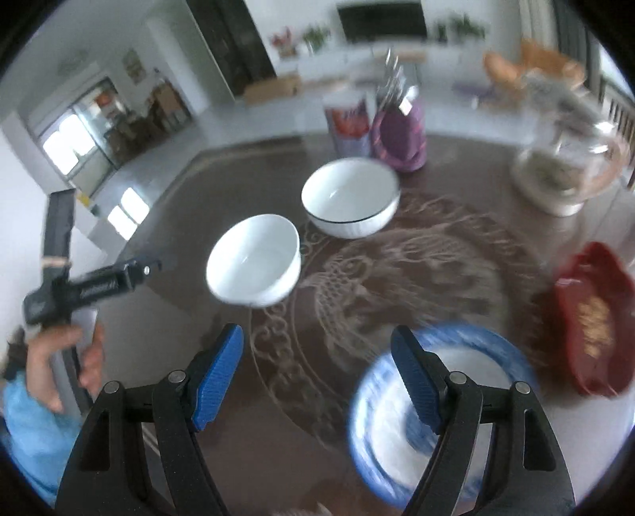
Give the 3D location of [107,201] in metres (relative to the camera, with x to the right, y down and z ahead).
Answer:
(-3.286, -0.981, 2.777)

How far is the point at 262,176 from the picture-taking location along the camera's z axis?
0.446 m

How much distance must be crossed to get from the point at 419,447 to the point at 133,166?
4.784 meters

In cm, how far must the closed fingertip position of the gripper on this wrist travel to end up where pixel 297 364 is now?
12.6

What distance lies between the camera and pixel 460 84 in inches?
63.56

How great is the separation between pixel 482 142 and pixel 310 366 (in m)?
0.478

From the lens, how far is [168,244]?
42.2cm

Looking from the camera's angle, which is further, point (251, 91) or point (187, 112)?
point (187, 112)

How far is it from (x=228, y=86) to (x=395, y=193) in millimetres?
3588

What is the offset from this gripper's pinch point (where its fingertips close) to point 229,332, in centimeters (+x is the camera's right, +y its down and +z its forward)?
(-3.9, -0.5, -2.7)

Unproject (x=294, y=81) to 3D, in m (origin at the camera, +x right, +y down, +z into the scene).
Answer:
(-0.214, -2.007, 2.157)

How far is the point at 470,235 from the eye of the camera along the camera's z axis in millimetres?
255

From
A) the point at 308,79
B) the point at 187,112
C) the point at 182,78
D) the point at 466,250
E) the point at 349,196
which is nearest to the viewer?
the point at 466,250

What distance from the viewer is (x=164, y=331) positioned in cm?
30.7

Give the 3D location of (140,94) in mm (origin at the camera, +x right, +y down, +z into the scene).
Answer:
(-3004, -2911, 2652)

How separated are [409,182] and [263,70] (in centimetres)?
310.5

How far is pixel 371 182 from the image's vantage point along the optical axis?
0.287 metres

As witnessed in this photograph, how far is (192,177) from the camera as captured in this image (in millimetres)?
560

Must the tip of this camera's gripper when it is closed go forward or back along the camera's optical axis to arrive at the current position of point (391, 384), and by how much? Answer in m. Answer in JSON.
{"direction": "forward", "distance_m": 0.035}

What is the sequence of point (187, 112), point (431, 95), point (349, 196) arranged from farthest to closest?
point (187, 112)
point (431, 95)
point (349, 196)

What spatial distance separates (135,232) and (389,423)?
668 millimetres

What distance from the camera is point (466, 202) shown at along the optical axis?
283 millimetres

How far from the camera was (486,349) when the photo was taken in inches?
5.92

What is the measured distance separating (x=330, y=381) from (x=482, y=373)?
142 mm

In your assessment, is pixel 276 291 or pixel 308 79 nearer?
pixel 276 291

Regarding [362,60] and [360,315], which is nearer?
[360,315]

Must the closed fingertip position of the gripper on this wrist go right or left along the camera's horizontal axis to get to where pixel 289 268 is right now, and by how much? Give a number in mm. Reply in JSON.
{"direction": "left", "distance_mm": 24}
